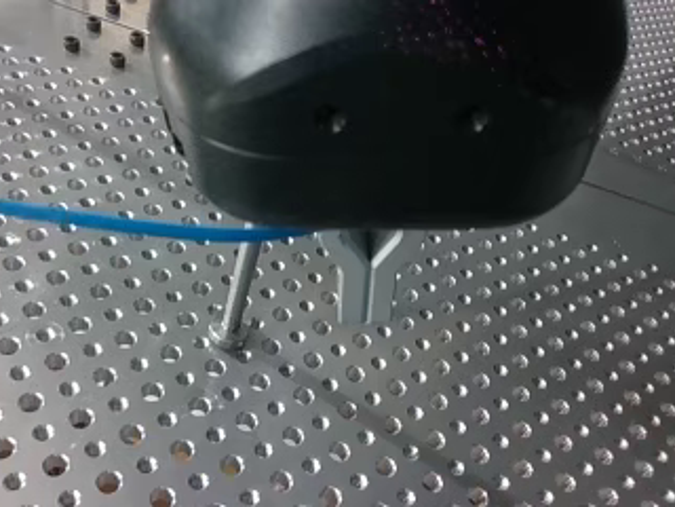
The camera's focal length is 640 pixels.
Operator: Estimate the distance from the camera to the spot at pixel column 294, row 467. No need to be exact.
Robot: 0.25 m from the camera.
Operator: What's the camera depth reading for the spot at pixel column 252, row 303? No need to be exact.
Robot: About 0.30 m.
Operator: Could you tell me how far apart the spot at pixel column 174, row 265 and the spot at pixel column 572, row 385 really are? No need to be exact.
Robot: I get 0.20 m.
